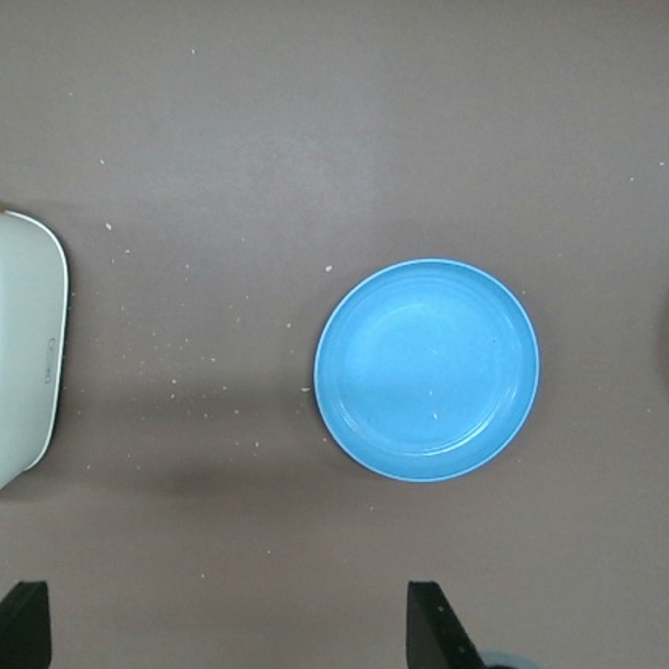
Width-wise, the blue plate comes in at 197 mm.
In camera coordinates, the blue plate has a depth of 544 mm.
